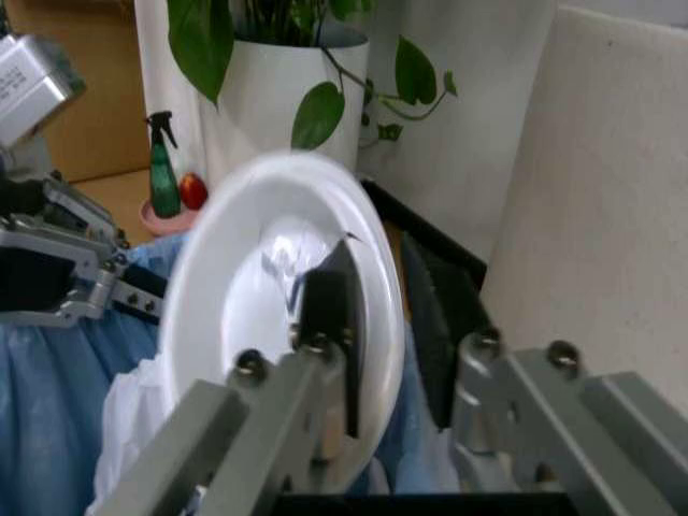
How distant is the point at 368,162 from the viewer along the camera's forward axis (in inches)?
44.51

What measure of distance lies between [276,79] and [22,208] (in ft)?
1.51

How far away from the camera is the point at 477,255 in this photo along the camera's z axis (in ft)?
2.87

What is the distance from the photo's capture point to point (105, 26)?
930 millimetres

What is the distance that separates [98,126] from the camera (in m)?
1.02

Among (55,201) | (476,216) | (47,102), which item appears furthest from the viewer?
(476,216)

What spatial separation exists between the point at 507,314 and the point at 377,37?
877mm

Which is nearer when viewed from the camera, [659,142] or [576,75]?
[659,142]

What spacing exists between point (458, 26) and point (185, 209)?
796 millimetres

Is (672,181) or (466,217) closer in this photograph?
(672,181)

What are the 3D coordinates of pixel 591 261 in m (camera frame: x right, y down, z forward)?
(0.151, 0.000, 0.208)

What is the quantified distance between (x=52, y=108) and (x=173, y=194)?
84.6cm

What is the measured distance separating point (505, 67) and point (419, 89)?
383mm

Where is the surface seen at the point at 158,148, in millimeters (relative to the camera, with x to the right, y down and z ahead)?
(-465, -217, 882)

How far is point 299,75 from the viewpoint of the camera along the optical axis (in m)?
0.59

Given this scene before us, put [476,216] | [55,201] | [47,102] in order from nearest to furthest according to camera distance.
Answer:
[47,102] < [55,201] < [476,216]

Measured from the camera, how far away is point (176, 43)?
1.671ft

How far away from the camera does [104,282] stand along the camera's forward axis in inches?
7.51

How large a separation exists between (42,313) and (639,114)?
1.048 feet

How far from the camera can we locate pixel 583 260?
21.4 centimetres

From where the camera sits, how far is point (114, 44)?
3.141 feet

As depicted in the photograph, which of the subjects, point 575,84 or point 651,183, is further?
point 575,84

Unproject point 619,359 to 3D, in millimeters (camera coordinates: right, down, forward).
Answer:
(159, 42, 197)
